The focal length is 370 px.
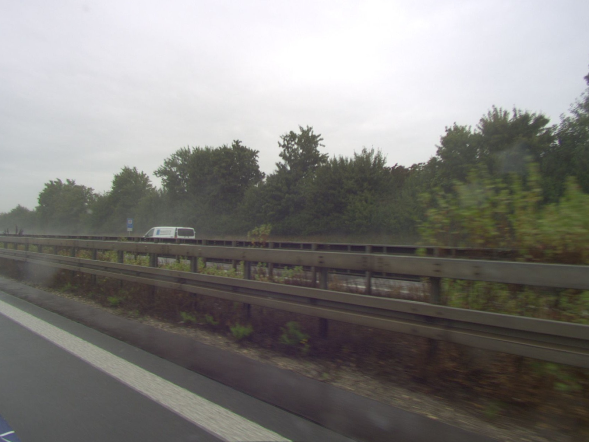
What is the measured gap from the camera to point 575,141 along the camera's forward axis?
24672 millimetres

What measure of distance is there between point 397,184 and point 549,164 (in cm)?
1155

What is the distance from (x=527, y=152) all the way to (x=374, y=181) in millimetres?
11130

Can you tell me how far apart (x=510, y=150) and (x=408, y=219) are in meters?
7.93

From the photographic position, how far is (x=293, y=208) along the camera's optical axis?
121 ft

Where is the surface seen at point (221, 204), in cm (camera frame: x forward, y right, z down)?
(4301, -865, -187)

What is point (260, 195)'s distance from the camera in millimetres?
38501

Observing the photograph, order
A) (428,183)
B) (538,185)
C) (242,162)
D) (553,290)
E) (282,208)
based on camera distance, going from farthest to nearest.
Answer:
(242,162) > (282,208) > (428,183) > (538,185) > (553,290)

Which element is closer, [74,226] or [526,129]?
[526,129]

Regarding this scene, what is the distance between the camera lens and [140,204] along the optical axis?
55.4 metres

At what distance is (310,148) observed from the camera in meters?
39.1

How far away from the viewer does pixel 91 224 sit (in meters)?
61.6

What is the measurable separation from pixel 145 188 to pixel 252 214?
3096 centimetres

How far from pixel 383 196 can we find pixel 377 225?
3495 millimetres

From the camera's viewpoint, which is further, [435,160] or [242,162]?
[242,162]

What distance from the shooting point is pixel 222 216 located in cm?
4377

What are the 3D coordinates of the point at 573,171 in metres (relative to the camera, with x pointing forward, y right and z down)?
(23.97, 17.14, -2.95)

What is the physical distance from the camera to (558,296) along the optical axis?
324 centimetres

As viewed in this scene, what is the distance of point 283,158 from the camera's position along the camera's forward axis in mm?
38403

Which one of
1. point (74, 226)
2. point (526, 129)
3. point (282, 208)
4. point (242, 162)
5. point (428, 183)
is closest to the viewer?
point (526, 129)

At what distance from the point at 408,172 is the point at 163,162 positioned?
105 ft

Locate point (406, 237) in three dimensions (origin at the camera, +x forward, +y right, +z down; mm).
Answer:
(29209, 8677, 1253)

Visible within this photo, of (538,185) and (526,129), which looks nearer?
(538,185)
